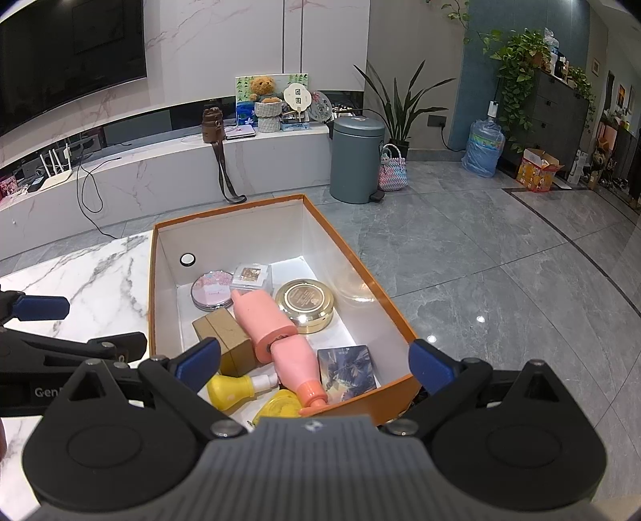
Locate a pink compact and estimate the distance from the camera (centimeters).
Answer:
(210, 289), 41.0 centimeters

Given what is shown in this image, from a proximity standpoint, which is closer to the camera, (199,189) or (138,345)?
(138,345)

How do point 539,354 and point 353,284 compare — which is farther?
point 539,354

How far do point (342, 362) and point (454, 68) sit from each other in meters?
2.130

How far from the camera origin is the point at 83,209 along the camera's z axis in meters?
1.177

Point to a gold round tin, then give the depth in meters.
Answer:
(307, 301), 0.383 meters

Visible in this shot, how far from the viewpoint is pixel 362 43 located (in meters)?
1.339

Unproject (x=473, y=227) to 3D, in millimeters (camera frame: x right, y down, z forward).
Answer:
(792, -212, 1357)

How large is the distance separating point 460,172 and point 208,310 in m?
2.049

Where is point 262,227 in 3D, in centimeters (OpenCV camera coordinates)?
(-7.6, -6.0, 42.3)

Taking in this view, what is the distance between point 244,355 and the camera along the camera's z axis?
0.310m

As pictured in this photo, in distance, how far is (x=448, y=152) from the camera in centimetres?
200.7

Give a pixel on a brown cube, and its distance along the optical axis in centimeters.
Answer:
[225, 335], 30.0 centimeters

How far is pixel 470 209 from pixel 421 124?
756 mm

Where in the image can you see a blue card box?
(347, 366)

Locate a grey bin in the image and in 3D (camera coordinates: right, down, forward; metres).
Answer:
(356,160), at (0.186, -0.496, 1.306)

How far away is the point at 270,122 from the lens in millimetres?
1368

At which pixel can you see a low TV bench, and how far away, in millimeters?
[160,168], 1232 millimeters

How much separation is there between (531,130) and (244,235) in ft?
7.912

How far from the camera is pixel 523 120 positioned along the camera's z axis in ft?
5.394

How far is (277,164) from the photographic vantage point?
56.30 inches

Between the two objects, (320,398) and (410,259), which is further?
(410,259)

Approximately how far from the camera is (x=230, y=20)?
1.067m
